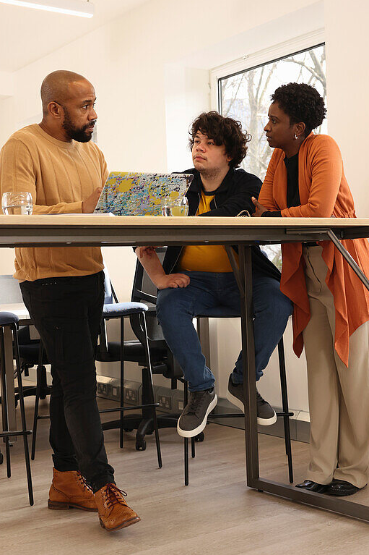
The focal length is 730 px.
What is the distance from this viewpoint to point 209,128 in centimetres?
288

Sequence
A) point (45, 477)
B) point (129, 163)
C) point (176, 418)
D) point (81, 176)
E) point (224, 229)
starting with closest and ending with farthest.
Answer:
point (224, 229)
point (81, 176)
point (45, 477)
point (176, 418)
point (129, 163)

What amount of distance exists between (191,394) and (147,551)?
614 mm

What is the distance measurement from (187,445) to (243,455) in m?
0.65

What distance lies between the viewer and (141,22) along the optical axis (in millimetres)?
5135

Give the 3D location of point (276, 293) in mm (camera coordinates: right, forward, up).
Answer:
(343, 2724, -60)

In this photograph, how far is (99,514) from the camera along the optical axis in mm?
2423

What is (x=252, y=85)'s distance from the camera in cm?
466

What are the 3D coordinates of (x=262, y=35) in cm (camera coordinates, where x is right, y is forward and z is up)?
(45, 427, 139)

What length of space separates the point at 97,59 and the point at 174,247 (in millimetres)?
3193

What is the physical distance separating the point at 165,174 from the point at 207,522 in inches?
47.1

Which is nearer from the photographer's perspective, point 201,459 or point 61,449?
point 61,449

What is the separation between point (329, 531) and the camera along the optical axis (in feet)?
7.64

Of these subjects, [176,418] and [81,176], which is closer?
[81,176]

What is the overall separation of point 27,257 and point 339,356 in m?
1.11

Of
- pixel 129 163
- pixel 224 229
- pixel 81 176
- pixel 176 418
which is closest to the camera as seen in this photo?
pixel 224 229

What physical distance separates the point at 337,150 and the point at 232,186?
0.47 metres

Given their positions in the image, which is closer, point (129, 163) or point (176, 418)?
point (176, 418)

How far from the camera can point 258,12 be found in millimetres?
4106

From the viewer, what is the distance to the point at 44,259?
7.92 ft

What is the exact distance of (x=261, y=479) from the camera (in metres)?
2.82

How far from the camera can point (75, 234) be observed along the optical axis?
1.92 m

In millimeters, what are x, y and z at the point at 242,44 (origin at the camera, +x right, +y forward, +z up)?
(353, 4461, 1394)
